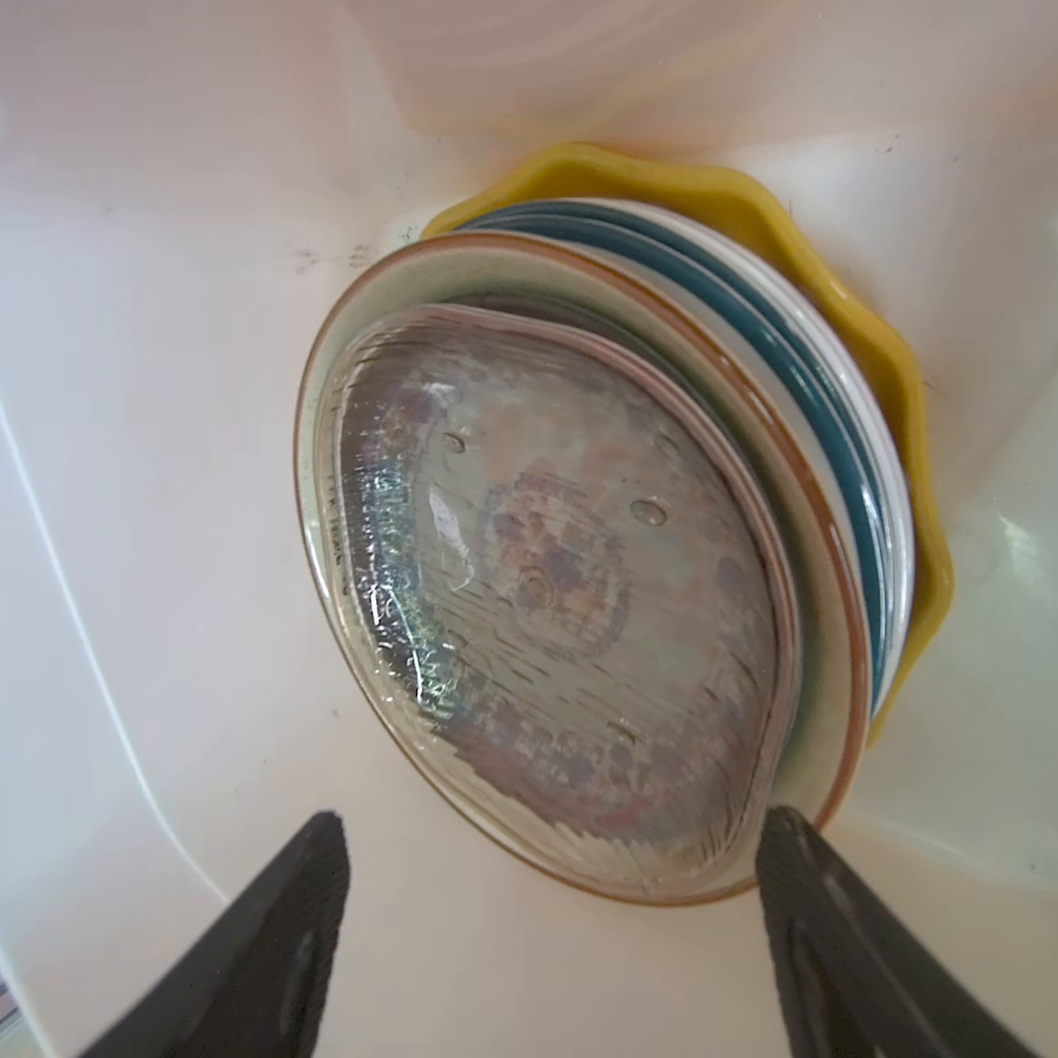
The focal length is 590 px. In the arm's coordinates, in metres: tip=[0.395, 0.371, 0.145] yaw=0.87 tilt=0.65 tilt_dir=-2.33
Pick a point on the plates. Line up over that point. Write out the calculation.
Plates: pixel (610, 597)
Going straight down, the gripper lands at: (714, 627)
Error right in the picture ≈ -0.032 m
Error up in the picture ≈ -0.007 m, ignoring height (the point only appears above the landing spot because of the viewpoint)
Picture right, in the arm's axes = (cos(yaw), sin(yaw)) = (cos(0.87), sin(0.87)) = (0.645, 0.764)
Picture up, in the arm's axes = (-sin(yaw), cos(yaw)) = (-0.764, 0.645)
Move = error right · picture right + error up · picture up = -0.032 · (0.645, 0.764) + (-0.007) · (-0.764, 0.645) = (-0.015, -0.029) m
Target = tip + move = (0.395, 0.371) + (-0.015, -0.029) = (0.380, 0.342) m
Distance to move = √((-0.015)² + (-0.029)²) = 0.033 m
Lined up before the move (within 0.02 m)? 0.033 ≥ 0.02, so no
